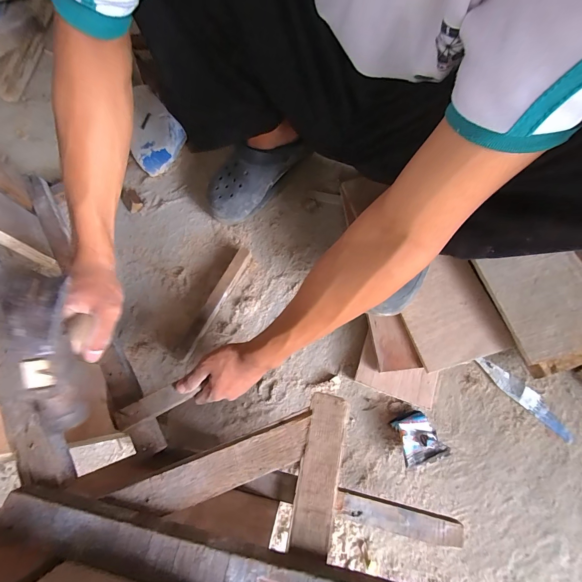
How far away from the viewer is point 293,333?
34.3 centimetres

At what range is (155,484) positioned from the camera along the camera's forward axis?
0.24 m

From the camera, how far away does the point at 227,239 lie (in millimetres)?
617

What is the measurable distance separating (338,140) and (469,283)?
0.34 meters

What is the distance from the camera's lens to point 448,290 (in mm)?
527

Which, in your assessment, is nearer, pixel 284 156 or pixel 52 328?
pixel 52 328

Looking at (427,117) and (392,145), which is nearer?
(427,117)

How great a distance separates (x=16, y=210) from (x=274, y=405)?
545mm

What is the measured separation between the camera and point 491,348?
0.48 meters

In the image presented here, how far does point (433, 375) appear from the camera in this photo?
0.50 m

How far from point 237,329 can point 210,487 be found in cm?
32.9

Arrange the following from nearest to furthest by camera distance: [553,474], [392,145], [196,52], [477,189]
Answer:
[477,189], [392,145], [196,52], [553,474]

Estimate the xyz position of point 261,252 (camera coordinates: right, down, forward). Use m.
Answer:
(-0.060, -0.078, 0.605)

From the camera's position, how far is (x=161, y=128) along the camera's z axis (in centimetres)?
63.3

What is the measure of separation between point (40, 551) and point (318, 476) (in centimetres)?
20.3

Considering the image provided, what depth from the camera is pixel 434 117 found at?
29.3 centimetres

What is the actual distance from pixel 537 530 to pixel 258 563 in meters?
0.48

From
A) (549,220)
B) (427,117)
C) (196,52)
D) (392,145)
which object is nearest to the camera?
(549,220)

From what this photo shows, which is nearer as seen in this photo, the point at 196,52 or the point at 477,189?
the point at 477,189

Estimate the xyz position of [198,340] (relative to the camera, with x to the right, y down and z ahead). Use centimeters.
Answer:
(-16.9, 9.0, 54.9)

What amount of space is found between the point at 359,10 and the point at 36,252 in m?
0.55

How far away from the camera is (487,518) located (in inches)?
17.55

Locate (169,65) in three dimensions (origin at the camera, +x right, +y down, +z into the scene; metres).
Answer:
(-0.176, -0.328, 0.435)
